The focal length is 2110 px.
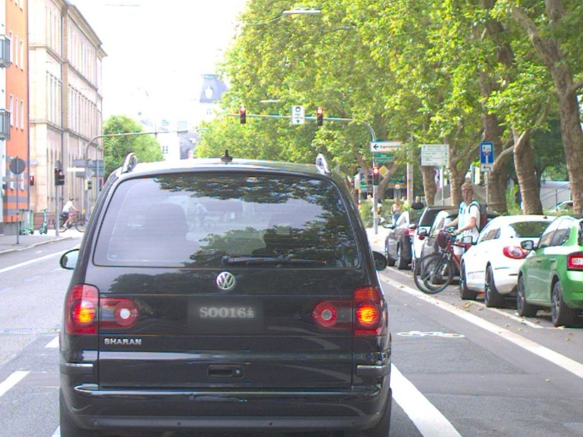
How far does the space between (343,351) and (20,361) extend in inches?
376

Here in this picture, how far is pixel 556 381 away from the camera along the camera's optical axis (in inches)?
717

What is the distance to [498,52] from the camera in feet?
207

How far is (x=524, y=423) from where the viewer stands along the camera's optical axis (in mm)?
14733

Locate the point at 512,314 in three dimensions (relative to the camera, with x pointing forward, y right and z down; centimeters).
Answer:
(2887, 302, 131)

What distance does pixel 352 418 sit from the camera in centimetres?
1018

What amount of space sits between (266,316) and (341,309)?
37cm

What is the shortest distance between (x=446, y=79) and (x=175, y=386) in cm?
6240

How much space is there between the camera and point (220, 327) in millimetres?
10215

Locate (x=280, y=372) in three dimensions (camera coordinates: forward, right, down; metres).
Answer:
(10.21, -0.05, 0.74)

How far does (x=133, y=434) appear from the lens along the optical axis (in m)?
10.1

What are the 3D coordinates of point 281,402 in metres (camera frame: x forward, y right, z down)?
(10.27, -0.05, 0.89)

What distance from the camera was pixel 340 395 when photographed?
10364 millimetres

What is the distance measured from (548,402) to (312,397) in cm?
635

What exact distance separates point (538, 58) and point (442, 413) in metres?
44.3

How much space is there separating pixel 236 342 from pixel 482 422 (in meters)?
4.77

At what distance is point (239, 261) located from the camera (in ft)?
33.7

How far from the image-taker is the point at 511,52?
63898mm
